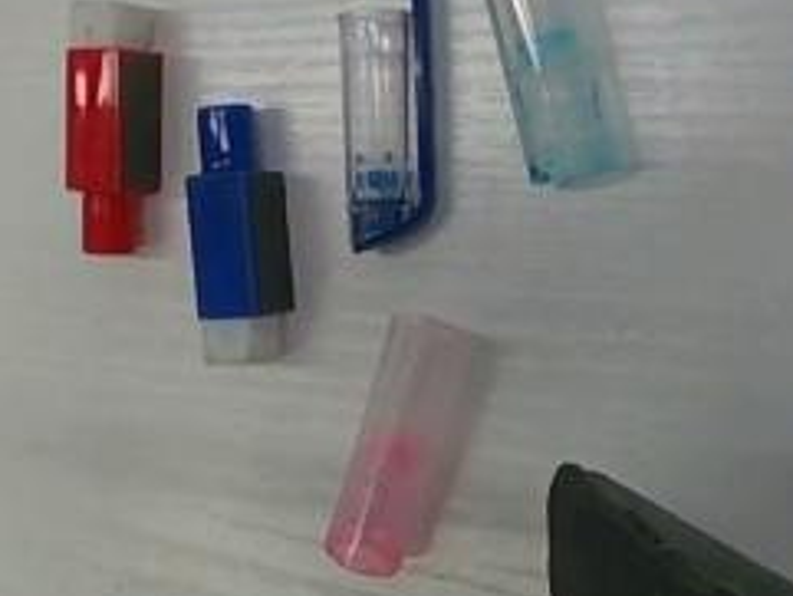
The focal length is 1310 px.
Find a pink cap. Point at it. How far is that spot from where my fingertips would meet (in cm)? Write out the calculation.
Where the fingertips would meet: at (167, 507), depth ≈ 14.9 cm
Pink cap: at (429, 380), depth ≈ 18.9 cm
Ahead = object depth − fingertip depth = 18.9 − 14.9 = 4.0 cm
Right of the fingertips ≈ 3.7 cm
Down from the fingertips ≈ -1.3 cm
Straight-line distance = √(ahead² + right² + down²) = √(4.0² + 3.7² + (-1.3)²) = 5.6 cm
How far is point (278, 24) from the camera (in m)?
0.201
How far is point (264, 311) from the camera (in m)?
0.197
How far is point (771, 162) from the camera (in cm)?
16.7
